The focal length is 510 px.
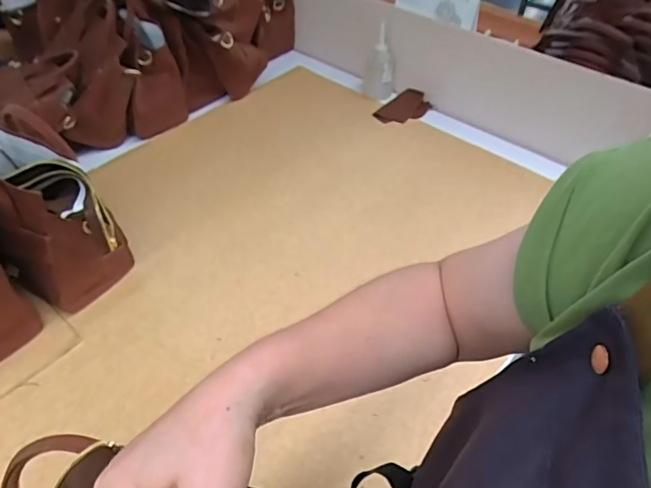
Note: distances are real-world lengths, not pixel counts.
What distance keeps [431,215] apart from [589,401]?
684 mm

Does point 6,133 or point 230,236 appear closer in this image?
point 6,133

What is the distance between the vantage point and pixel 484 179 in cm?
93.5

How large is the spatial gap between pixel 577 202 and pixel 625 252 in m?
0.043

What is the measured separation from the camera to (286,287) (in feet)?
2.536

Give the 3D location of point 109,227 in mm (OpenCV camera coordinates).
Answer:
(-271, -21, 635)

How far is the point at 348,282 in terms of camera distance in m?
0.791

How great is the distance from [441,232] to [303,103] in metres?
0.483

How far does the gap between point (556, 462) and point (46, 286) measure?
66.6 centimetres

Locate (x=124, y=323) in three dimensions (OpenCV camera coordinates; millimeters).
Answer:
(-285, 112, 715)

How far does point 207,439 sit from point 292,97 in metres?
1.006

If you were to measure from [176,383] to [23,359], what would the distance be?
0.703 ft

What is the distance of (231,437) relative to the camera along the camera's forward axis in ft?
0.831

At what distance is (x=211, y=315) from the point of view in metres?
0.727

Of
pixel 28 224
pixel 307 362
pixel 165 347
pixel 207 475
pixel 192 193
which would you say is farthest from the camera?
pixel 192 193

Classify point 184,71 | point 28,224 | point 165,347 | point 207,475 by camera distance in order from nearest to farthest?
1. point 207,475
2. point 28,224
3. point 165,347
4. point 184,71

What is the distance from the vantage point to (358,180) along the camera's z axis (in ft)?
3.024

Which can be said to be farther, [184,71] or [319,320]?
[184,71]

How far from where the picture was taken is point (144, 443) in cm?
25.0

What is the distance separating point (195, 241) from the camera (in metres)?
0.822

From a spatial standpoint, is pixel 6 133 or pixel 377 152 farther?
pixel 377 152

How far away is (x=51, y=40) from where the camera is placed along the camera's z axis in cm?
98.6

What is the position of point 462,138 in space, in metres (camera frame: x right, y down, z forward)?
(0.282, -0.217, 1.041)
